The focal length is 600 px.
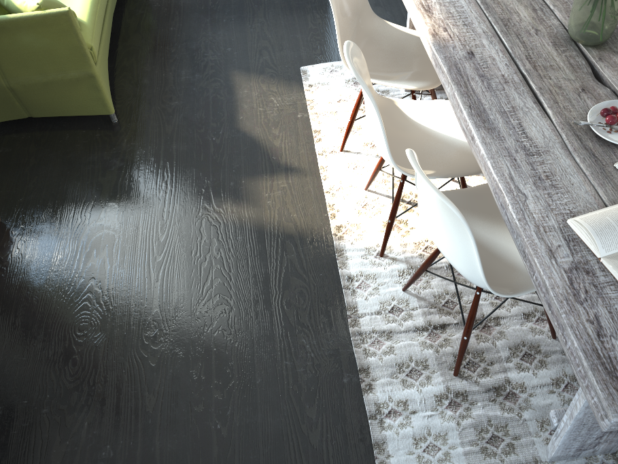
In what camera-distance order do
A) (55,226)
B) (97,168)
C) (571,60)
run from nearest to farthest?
(571,60), (55,226), (97,168)

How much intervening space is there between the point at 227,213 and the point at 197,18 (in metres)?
1.75

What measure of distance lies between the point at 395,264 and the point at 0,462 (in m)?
1.53

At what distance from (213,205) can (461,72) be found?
1.25 meters

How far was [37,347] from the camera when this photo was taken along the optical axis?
2.21 meters

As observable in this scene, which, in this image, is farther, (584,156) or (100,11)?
(100,11)

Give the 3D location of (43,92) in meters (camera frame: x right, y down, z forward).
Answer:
(-1.30, -0.68, 2.96)

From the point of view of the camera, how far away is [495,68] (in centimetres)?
187

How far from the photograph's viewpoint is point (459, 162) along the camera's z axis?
83.9 inches

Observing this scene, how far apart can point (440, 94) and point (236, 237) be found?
53.3 inches

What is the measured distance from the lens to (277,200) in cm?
266

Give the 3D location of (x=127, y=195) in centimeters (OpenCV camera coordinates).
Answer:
(-82, -16, 274)

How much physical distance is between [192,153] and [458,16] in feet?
4.60

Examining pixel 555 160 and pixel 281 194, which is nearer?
pixel 555 160

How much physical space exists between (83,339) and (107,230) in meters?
0.55

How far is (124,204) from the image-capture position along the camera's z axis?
270cm

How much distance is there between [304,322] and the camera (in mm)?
2219

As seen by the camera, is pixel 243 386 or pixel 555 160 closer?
pixel 555 160

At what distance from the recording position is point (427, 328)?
216cm

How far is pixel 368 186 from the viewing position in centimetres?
263

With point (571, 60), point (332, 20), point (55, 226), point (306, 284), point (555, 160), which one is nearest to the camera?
point (555, 160)

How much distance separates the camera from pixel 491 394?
6.49ft

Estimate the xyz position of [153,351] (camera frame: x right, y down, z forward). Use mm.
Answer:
(-561, 430, 2171)
